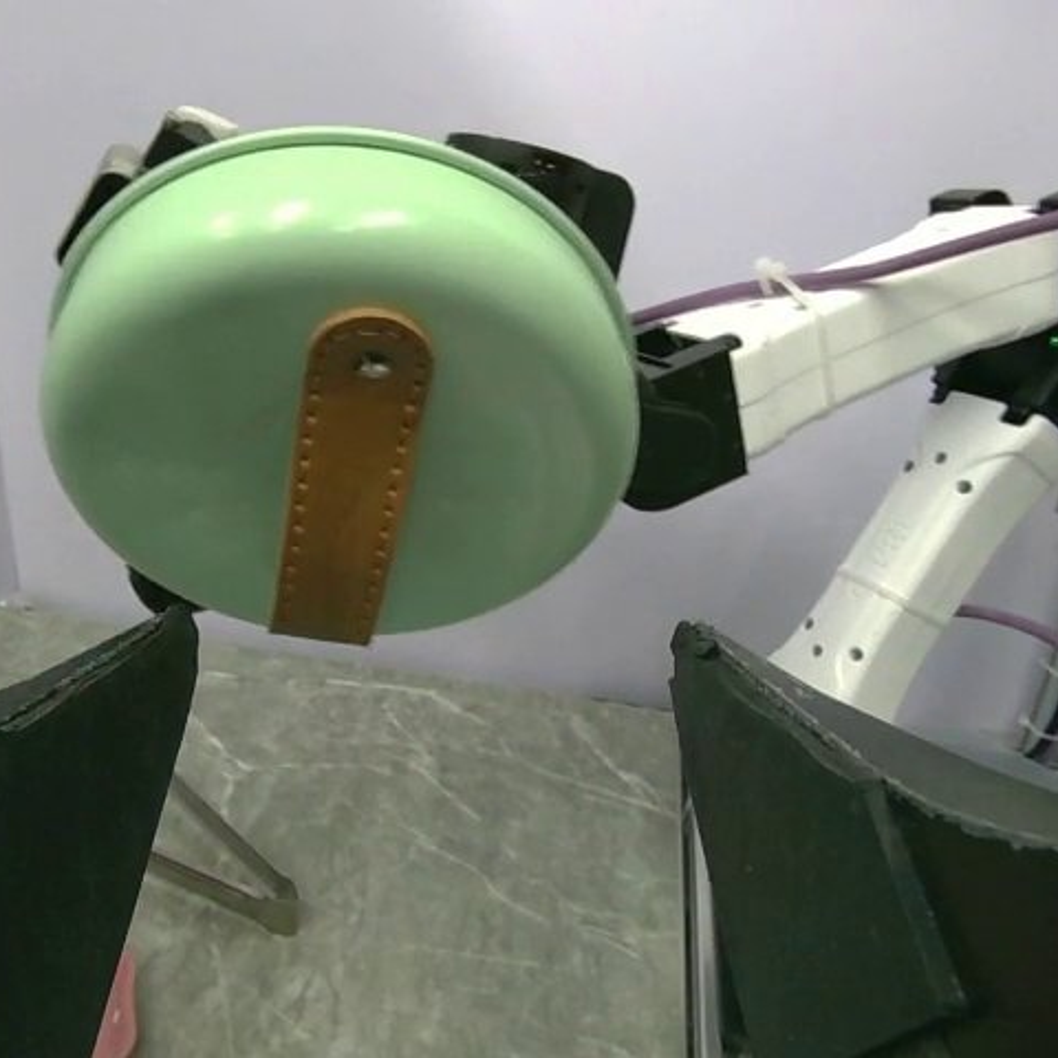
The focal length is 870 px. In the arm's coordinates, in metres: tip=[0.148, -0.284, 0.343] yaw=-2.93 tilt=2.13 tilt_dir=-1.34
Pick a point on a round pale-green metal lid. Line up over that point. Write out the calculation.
Round pale-green metal lid: at (199, 285)
Going straight down, the gripper lands at: (430, 637)
Error right in the picture ≈ -0.034 m
Error up in the picture ≈ -0.010 m (measured in the arm's xy plane; from this camera angle, the point appears above the landing spot)
Picture right, in the arm's axes = (cos(yaw), sin(yaw)) = (cos(-2.93), sin(-2.93)) = (-0.978, -0.210)
Picture up, in the arm's axes = (-sin(yaw), cos(yaw)) = (0.210, -0.978)
Move = error right * picture right + error up * picture up = -0.034 * (-0.978, -0.210) + (-0.010) * (0.210, -0.978) = (0.031, 0.017) m
New position = tip + move = (0.148, -0.284) + (0.031, 0.017) = (0.179, -0.267) m
Length of the move = sqrt(0.031^2 + 0.017^2) = 0.035 m
Lined up to begin with (within 0.02 m)? 0.035 >= 0.02, so no
